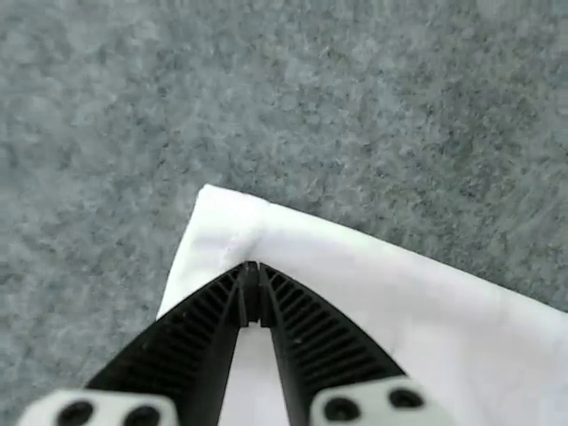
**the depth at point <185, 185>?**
about 4.5 inches

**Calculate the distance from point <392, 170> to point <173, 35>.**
about 2.9 inches

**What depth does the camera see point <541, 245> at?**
about 5.3 inches

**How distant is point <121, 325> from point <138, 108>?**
about 2.5 inches

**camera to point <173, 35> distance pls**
about 4.2 inches

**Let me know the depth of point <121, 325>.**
about 4.7 inches

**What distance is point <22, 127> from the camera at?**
about 4.2 inches

